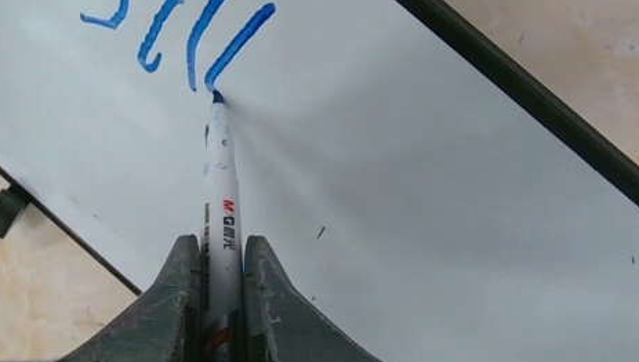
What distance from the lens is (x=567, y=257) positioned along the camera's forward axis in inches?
6.40

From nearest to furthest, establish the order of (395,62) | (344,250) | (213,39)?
(395,62), (213,39), (344,250)

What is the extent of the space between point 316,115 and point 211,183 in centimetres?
3.7

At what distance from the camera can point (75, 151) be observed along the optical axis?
239mm

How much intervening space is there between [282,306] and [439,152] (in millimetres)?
79

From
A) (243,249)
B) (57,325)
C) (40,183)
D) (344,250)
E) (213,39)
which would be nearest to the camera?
(243,249)

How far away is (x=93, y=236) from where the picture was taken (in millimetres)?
275

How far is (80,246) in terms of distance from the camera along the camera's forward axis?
30.7 cm

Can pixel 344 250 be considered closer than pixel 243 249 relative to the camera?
No

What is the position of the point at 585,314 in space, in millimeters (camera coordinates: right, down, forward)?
(71, 36, 171)

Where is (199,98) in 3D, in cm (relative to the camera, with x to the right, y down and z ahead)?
(-3.9, -2.6, 18.7)

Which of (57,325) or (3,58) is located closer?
(3,58)

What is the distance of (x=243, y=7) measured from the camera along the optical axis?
0.519ft

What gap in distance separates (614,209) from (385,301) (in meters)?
0.081

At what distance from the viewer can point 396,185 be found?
0.567ft

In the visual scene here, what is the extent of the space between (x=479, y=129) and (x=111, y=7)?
4.54 inches

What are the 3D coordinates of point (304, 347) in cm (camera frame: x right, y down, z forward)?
(-0.2, 2.2, 8.0)

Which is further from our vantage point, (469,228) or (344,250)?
(344,250)

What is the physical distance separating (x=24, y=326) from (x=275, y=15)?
0.245 m

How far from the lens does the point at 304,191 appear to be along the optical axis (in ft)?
0.628

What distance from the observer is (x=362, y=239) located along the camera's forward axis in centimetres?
19.3

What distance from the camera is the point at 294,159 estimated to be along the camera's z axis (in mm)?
185

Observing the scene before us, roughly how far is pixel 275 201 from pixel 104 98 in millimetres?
74
